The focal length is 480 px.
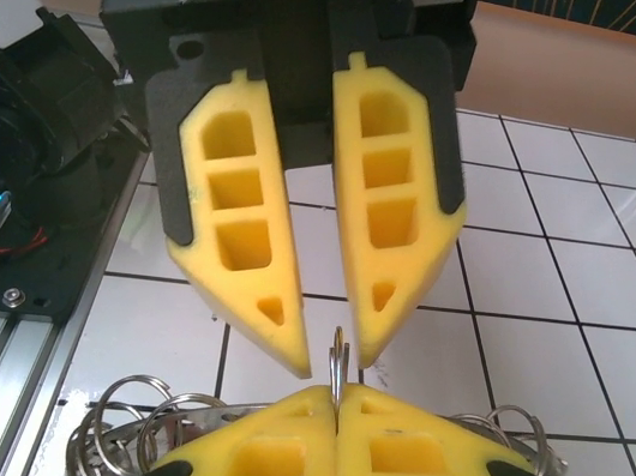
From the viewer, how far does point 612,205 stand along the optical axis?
52.8 centimetres

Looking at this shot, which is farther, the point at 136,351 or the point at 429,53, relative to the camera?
the point at 136,351

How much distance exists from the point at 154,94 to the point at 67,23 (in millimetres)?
246

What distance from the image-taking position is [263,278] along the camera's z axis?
0.319 feet

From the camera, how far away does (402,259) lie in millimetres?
98

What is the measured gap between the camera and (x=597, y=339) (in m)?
0.40

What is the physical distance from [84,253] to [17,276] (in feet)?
0.15

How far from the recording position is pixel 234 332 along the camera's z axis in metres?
0.35

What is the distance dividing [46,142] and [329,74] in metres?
0.22

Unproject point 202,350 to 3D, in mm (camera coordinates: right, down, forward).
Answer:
(-82, 80, 336)

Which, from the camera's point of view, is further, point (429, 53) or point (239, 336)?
point (239, 336)

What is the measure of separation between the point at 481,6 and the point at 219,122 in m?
0.57

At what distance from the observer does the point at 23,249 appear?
0.35m

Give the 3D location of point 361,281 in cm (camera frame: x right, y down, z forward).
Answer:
(0.9, 0.9, 9.7)

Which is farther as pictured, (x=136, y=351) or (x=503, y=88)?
(x=503, y=88)

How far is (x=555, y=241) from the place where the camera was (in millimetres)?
473

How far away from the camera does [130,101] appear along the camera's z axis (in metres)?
0.13

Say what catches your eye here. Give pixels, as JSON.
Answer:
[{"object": "small split ring", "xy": [337, 362]}]
